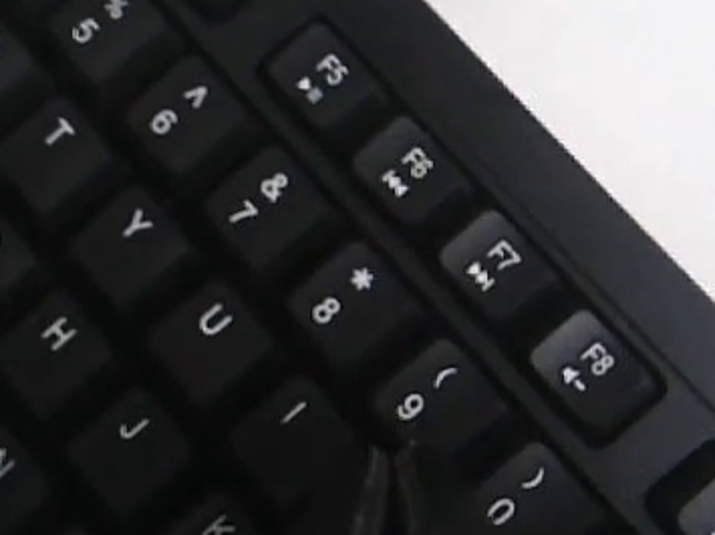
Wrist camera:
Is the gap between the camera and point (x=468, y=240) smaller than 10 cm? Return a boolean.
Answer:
False
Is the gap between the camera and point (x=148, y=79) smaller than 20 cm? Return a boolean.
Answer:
True
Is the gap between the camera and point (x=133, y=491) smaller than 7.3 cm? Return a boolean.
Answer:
False
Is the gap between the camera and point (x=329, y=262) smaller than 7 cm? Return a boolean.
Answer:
False
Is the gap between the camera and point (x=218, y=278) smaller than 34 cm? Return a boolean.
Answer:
True
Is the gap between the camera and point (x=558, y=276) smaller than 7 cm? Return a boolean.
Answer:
False
